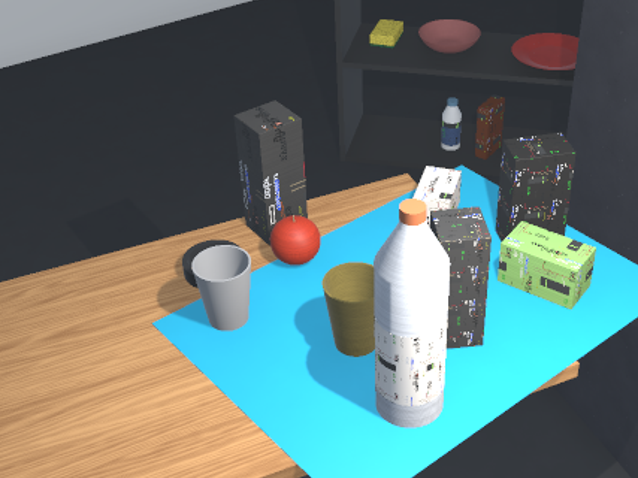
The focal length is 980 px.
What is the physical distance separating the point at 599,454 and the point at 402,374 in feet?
3.142

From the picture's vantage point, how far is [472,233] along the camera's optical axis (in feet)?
4.079

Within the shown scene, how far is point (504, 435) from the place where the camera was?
6.635 feet

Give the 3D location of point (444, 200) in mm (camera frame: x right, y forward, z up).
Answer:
(195, 1524, 59)

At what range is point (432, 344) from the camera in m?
1.157

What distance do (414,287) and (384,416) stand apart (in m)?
0.227

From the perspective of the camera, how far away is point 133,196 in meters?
2.789

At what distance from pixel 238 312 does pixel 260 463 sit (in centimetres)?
25.0

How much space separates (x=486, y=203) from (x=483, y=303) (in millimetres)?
352

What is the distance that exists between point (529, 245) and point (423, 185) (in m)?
0.226

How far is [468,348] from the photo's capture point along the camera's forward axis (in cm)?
134.5

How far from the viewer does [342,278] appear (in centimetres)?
134.3

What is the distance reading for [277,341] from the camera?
4.513ft

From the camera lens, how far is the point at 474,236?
1238 mm

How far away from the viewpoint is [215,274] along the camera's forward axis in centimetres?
140.8

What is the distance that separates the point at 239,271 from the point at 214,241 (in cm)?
14.2

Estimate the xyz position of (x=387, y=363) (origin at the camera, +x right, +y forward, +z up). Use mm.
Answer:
(83, 1184, -151)

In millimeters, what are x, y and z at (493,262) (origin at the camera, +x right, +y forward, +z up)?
(267, 1495, -36)
